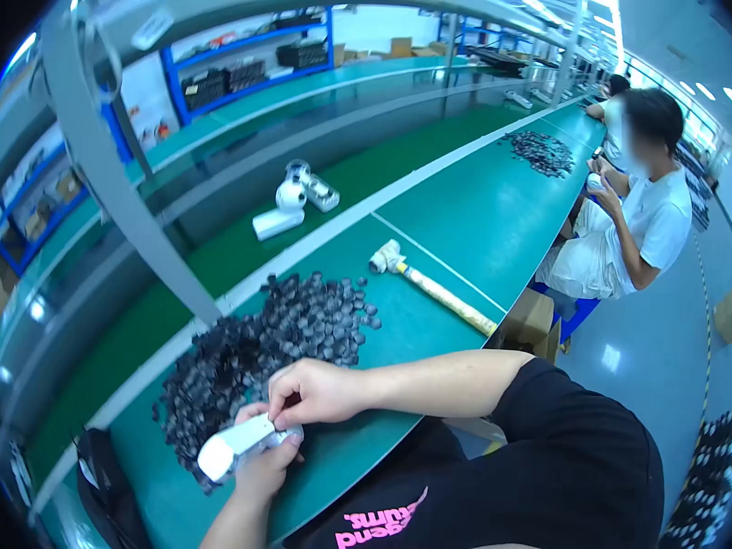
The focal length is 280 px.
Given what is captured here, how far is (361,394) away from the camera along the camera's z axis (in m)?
0.29

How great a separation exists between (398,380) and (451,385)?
69 mm

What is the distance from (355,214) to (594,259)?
0.92 m

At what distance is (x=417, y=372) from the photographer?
1.028 feet

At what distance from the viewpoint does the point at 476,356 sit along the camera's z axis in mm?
341

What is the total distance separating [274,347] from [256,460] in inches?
8.34

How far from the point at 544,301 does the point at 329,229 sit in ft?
3.15

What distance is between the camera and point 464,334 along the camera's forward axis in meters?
0.43

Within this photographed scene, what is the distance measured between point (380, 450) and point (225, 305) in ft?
1.19

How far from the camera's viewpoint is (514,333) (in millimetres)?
1063

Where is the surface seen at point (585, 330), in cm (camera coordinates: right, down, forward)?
(113.9, 28.6, 110.9)

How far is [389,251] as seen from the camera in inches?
19.70

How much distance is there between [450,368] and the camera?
1.064 ft

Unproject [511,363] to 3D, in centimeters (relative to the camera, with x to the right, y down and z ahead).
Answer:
(19.9, 12.2, 33.4)

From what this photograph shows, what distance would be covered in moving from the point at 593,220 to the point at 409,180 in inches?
38.90

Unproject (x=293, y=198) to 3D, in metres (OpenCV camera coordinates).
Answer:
(-0.144, -0.150, 0.526)

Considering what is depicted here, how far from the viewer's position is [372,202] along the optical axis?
62.0 cm

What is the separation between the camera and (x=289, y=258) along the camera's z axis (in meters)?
0.54
